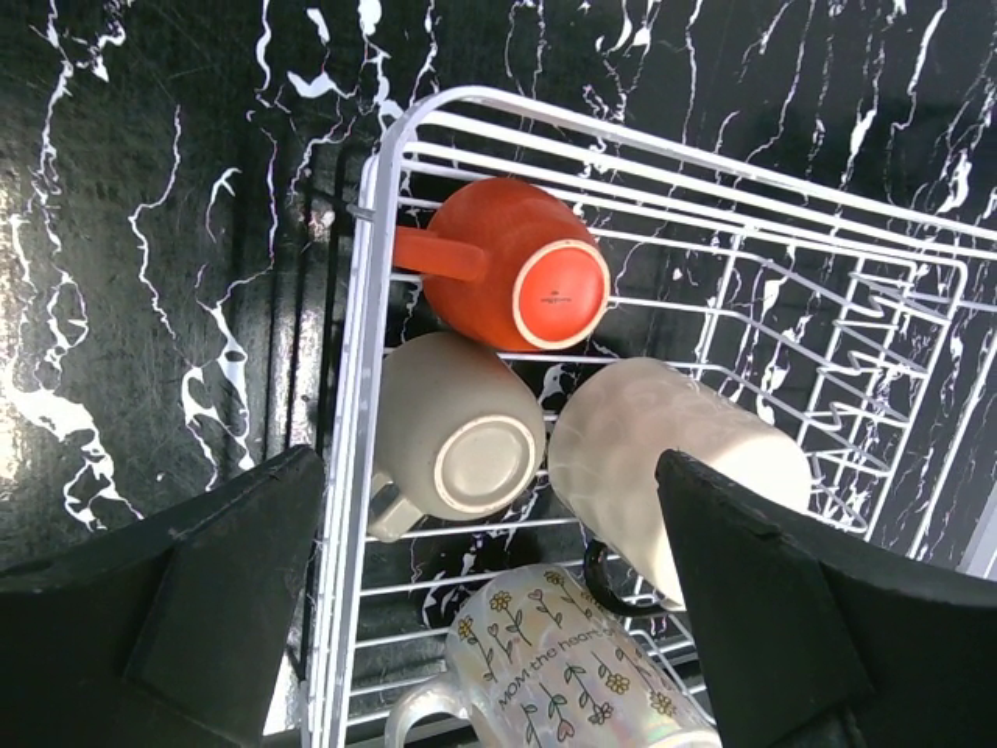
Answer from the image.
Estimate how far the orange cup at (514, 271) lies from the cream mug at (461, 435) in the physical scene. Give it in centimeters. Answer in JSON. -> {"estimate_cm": 5.8}
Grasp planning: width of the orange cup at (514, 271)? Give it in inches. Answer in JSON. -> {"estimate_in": 2.4}
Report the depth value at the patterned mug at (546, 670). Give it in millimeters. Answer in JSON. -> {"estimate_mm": 258}
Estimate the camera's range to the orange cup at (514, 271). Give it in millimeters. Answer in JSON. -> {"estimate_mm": 195}
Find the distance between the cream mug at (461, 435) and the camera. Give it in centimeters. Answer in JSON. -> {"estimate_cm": 20.9}
